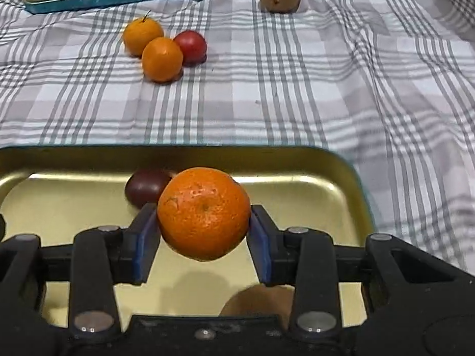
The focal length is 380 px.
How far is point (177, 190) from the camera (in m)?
0.127
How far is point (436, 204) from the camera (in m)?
0.250
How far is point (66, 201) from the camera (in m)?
0.287
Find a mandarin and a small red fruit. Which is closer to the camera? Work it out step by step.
Mandarin: at (204, 220), depth ≈ 11.9 cm
Small red fruit: at (191, 47), depth ≈ 36.3 cm
Depths: 11.9 < 36.3
Answer: mandarin
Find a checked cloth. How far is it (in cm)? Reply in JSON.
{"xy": [350, 102], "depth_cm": 31.2}
